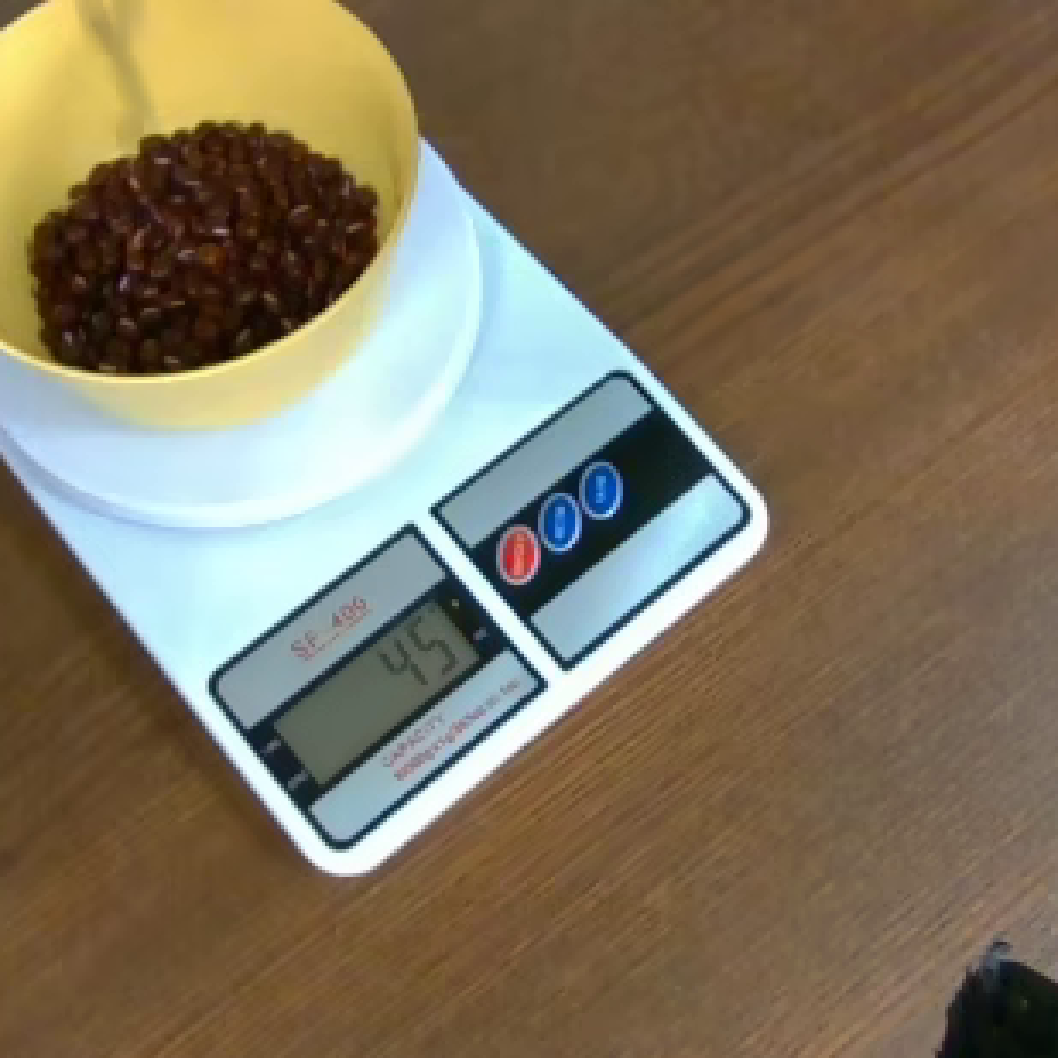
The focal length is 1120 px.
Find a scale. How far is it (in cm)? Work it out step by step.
Pixel: (388, 563)
Edges: (135, 631), (560, 285)
Apparent size = √((560 − 135)² + (631 − 285)²) = 548 px
Physical size ≈ 15.1 cm
Distance from the camera = focal length × physical size ÷ apparent size = 1120 × 15.1 ÷ 548 = 30.9 cm
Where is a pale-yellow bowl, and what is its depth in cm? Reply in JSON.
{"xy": [152, 66], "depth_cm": 29.5}
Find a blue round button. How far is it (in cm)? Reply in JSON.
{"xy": [600, 477], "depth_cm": 29.9}
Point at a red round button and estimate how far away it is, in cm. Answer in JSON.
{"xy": [518, 546], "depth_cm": 29.4}
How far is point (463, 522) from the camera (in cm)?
29.5
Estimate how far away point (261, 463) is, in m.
0.286
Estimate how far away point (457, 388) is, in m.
0.305
